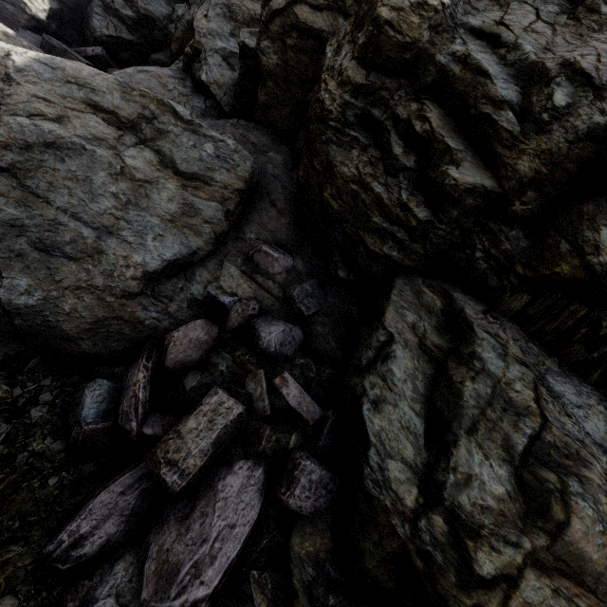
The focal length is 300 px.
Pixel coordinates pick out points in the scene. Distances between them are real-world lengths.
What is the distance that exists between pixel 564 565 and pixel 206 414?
3110mm

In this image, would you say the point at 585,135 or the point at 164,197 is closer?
the point at 585,135

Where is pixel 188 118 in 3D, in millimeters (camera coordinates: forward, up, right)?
(4453, 2721, -1691)

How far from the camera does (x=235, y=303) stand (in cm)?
435

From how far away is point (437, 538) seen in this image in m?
2.14

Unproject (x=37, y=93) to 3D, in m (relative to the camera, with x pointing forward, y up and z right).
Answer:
(3.64, 2.52, -3.19)

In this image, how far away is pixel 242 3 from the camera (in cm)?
772

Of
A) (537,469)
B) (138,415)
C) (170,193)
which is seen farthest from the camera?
(170,193)

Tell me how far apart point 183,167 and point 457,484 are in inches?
193

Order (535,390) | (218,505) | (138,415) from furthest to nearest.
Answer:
(138,415) > (218,505) > (535,390)

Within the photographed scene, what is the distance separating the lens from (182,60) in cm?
860

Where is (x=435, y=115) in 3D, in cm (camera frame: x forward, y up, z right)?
(351, 218, 153)

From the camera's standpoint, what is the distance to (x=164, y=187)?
13.9 feet

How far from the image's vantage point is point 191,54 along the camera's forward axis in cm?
790

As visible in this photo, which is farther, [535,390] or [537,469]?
[535,390]

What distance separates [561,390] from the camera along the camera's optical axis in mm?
2867

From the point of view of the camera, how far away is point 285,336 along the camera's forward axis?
4070 mm

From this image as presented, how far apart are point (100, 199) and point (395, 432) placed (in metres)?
4.38

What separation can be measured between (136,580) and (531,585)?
3.17 m

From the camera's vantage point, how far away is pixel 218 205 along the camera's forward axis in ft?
15.2

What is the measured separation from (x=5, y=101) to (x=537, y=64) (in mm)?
5910

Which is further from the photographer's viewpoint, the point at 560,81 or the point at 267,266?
the point at 267,266

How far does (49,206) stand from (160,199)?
1258 mm
